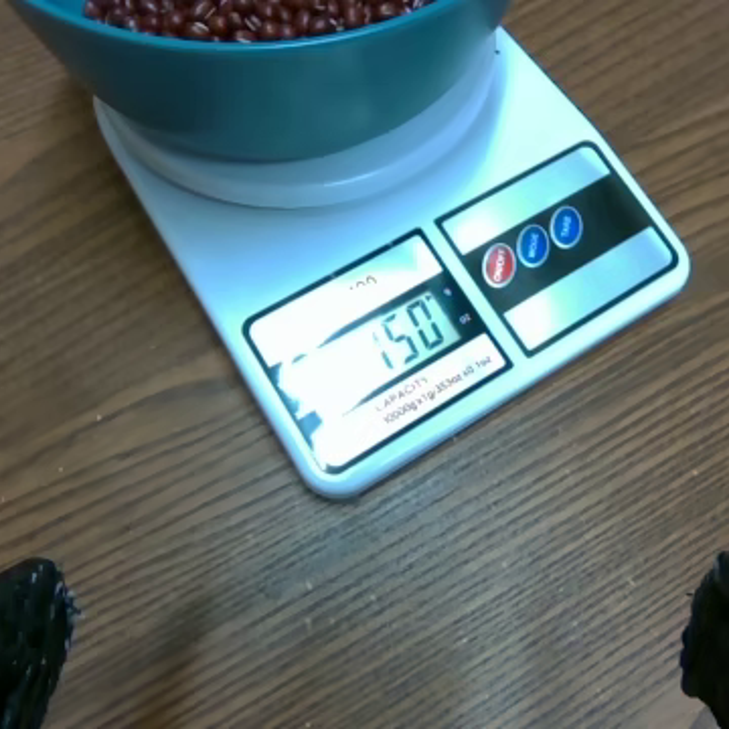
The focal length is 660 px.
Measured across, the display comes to 7 centimeters.
